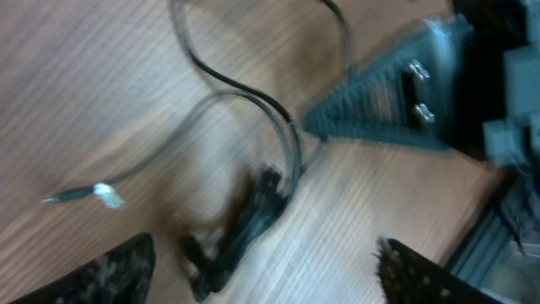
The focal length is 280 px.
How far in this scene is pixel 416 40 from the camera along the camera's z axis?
130mm

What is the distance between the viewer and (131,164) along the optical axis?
0.744 ft

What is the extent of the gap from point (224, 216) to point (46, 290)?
198 millimetres

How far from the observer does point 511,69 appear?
0.112m

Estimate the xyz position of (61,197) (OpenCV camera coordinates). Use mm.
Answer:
(-164, 35, 212)

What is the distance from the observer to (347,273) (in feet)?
0.979

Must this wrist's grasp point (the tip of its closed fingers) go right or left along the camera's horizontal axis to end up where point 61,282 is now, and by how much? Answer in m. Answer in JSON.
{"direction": "left", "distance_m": 0.045}

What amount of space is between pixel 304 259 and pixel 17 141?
26.4 cm

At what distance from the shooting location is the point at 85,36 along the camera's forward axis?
21.3 cm

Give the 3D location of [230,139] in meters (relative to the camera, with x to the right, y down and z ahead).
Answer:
(-0.037, -0.012, 0.253)

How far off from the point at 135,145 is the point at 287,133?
13.7 cm

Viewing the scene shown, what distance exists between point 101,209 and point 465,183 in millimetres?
411

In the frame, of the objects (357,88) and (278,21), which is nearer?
(357,88)

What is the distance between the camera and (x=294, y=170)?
0.900ft

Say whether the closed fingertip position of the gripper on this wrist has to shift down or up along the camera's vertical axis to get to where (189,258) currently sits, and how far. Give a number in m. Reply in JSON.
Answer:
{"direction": "down", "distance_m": 0.061}

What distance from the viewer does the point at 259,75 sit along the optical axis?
260 millimetres

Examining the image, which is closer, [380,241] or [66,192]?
[66,192]

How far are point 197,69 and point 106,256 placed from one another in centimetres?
19.8

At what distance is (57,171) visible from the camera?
21.0 cm

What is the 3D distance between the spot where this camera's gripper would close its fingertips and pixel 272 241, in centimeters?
18.2

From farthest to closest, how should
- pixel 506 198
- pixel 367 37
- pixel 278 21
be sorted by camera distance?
pixel 506 198
pixel 367 37
pixel 278 21

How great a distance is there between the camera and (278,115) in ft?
0.877

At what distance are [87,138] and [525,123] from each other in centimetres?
27.2

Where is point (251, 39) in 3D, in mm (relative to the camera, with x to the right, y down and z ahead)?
(-18, -106, 256)

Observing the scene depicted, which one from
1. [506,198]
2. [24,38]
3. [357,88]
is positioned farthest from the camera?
[506,198]

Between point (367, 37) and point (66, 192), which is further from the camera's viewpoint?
point (367, 37)

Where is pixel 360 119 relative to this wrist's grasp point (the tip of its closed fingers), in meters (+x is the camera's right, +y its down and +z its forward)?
(0.052, -0.052, 0.060)
